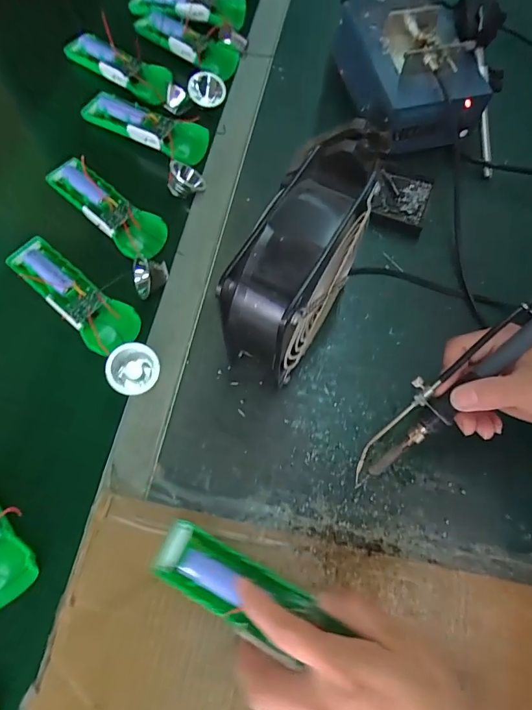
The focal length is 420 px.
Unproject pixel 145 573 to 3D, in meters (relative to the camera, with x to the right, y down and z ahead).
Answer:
(-0.092, 0.166, 0.323)

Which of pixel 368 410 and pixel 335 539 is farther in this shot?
pixel 368 410

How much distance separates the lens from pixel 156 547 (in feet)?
1.089

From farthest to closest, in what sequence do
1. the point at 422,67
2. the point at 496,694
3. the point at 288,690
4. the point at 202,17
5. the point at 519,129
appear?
the point at 519,129, the point at 202,17, the point at 422,67, the point at 496,694, the point at 288,690

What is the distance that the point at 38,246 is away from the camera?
0.404m

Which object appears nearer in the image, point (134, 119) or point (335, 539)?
point (335, 539)

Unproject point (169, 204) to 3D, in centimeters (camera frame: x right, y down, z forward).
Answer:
(-11.7, -18.1, 51.1)

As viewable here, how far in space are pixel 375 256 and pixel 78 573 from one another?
1.276 feet

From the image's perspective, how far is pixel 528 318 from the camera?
0.298m

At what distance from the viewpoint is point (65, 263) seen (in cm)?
40.1

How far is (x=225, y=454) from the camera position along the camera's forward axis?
1.211ft

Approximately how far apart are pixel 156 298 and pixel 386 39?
1.060 feet

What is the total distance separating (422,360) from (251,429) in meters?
0.174

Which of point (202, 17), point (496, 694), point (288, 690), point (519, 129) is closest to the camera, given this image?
point (288, 690)

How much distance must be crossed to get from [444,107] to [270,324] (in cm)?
28.9

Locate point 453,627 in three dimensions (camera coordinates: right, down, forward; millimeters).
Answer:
(140, 204, 317)

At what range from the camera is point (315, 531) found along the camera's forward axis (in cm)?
34.5

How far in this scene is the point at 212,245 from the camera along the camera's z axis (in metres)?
0.414

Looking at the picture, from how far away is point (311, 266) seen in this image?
0.269 m

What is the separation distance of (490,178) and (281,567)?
17.40 inches

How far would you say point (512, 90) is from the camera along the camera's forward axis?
1.512 ft

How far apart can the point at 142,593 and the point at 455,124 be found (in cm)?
52.1

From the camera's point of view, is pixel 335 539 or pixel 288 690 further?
pixel 335 539
